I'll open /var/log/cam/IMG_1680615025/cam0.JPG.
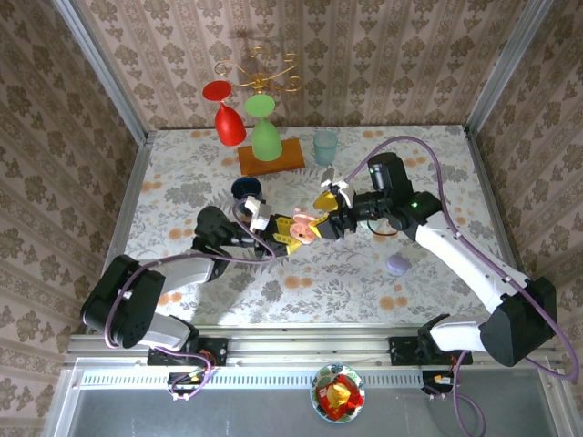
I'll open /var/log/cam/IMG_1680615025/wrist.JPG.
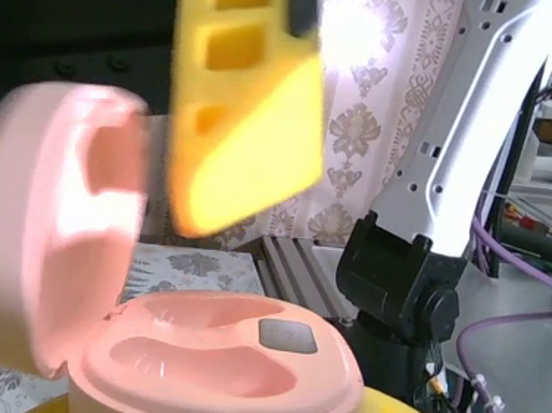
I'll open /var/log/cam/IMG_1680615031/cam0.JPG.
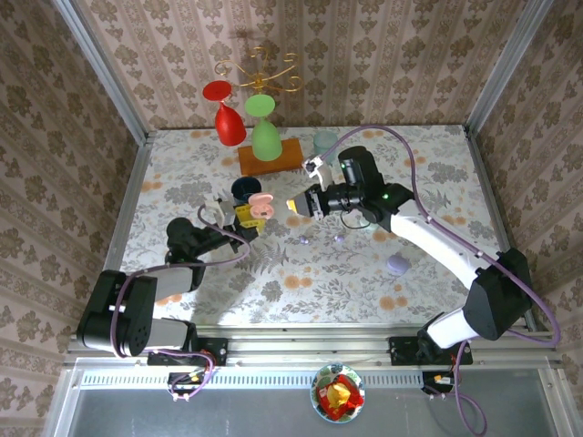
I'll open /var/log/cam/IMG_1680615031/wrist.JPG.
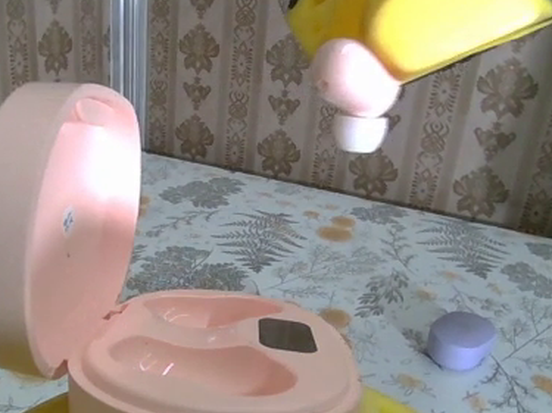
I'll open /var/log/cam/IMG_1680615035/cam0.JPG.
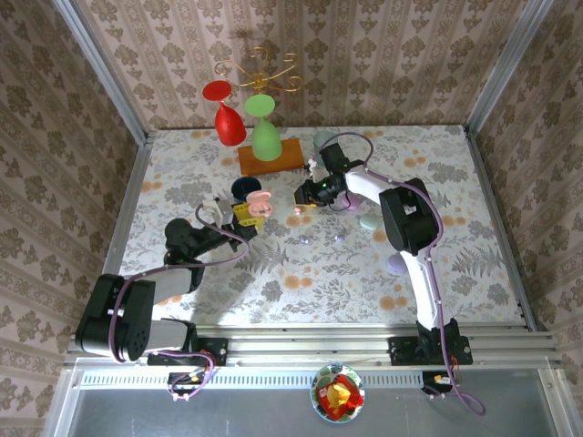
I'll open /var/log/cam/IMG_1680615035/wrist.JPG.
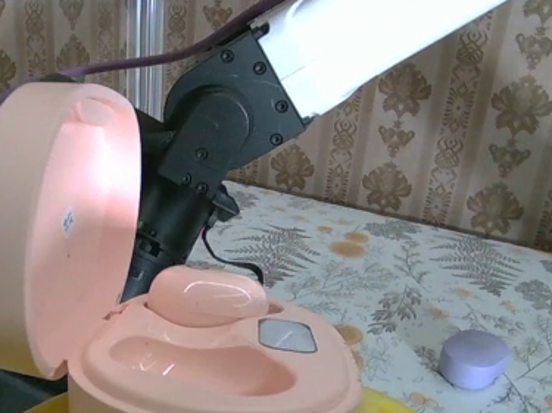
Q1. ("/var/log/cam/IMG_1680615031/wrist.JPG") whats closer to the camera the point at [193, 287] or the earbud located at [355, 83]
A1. earbud located at [355, 83]

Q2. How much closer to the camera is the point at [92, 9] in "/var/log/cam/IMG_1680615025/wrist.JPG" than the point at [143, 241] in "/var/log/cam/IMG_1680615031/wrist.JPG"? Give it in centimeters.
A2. 44.3

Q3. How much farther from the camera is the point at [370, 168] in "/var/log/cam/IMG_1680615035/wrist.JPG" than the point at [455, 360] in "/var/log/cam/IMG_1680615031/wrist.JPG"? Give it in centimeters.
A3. 38.4

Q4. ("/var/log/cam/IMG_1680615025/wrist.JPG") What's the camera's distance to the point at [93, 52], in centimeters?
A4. 15.7

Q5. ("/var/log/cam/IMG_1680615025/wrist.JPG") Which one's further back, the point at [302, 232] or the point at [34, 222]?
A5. point at [302, 232]

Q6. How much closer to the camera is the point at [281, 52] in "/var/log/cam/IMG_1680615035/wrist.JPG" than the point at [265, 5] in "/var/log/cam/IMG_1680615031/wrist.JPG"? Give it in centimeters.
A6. 51.3

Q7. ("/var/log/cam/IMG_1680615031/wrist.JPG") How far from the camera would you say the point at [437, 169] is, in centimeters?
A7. 79.2

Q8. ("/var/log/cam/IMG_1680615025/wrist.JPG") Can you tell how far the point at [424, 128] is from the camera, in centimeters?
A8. 42.3

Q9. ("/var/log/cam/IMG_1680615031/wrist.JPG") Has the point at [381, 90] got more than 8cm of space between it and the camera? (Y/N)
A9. Y

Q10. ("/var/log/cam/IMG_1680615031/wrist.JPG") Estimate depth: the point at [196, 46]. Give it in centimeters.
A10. 85.5

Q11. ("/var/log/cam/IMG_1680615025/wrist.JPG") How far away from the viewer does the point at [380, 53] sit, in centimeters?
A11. 72.4

